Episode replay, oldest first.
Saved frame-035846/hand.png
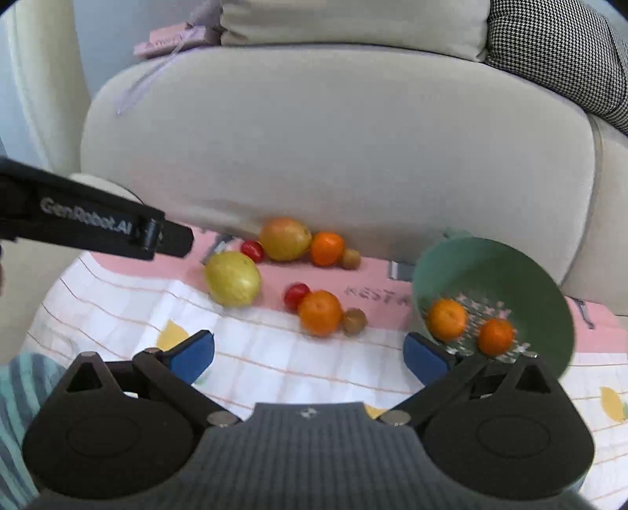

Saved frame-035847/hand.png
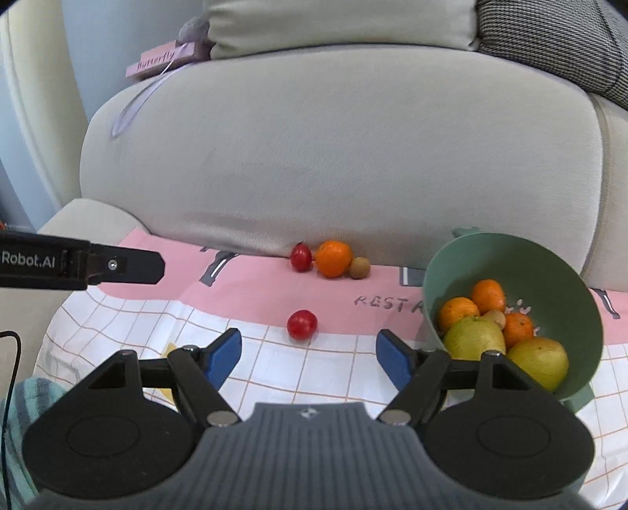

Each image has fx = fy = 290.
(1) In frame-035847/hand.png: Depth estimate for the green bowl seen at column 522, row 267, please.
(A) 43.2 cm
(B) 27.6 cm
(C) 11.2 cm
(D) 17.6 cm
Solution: (B) 27.6 cm
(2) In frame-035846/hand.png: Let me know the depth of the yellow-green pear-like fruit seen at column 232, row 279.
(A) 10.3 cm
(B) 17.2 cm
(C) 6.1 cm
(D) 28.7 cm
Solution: (D) 28.7 cm
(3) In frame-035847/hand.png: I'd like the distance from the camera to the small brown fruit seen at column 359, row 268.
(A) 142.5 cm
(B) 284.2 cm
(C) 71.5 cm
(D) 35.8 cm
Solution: (D) 35.8 cm
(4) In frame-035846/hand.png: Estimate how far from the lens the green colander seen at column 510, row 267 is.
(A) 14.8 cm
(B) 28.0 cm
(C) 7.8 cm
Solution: (B) 28.0 cm
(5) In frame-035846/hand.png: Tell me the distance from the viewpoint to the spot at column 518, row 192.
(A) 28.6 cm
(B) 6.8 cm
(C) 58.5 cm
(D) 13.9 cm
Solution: (A) 28.6 cm
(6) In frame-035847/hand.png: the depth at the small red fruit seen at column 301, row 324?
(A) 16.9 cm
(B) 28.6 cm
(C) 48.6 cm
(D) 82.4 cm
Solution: (B) 28.6 cm
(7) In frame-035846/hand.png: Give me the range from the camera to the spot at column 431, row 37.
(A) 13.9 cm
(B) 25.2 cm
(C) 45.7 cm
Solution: (B) 25.2 cm
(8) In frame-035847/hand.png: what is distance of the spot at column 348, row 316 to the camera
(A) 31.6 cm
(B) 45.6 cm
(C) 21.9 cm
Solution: (A) 31.6 cm
